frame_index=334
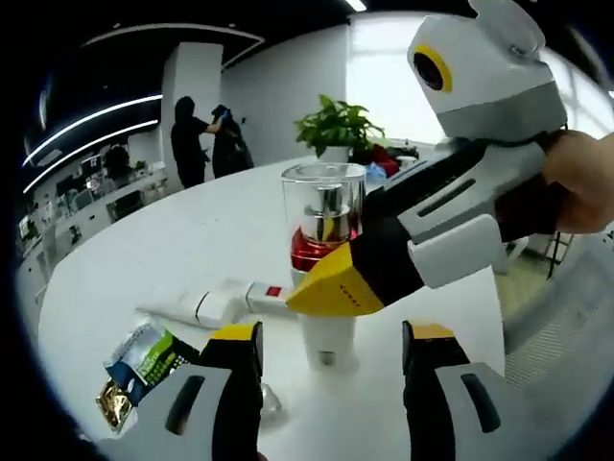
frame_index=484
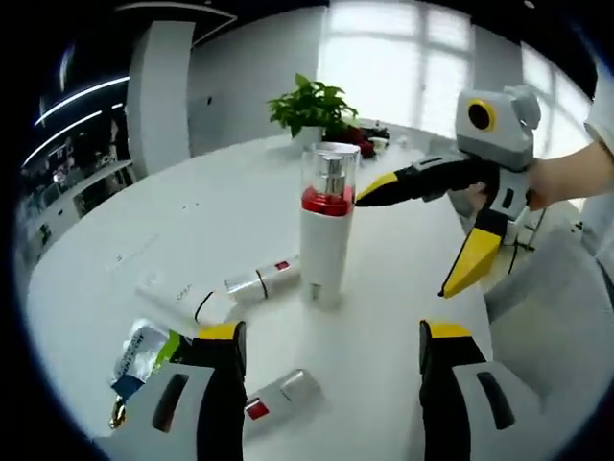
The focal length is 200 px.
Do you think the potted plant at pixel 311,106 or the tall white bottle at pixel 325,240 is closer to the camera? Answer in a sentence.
That's the tall white bottle.
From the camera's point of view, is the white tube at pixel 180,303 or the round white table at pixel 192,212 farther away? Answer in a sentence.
It would be the round white table.
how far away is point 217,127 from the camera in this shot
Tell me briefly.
Looks like 2.325 metres.
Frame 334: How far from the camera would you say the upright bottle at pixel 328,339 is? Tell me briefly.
Estimated at 0.130 metres.
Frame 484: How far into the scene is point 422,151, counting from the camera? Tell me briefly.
Around 1.378 metres.
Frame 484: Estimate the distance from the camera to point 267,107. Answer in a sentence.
It's roughly 2.035 metres from the lens.
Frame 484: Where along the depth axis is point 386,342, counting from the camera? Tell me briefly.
Somewhere near 0.186 metres.
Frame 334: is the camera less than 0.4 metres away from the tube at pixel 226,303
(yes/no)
Yes
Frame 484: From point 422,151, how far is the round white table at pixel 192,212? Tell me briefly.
Approximately 1.578 metres.
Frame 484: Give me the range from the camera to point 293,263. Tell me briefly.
Depth: 0.237 metres.
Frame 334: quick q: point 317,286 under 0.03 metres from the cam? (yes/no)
No
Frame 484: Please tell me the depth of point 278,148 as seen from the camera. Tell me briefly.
Roughly 0.973 metres from the viewpoint.
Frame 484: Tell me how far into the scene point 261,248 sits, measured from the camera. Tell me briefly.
Around 0.297 metres.
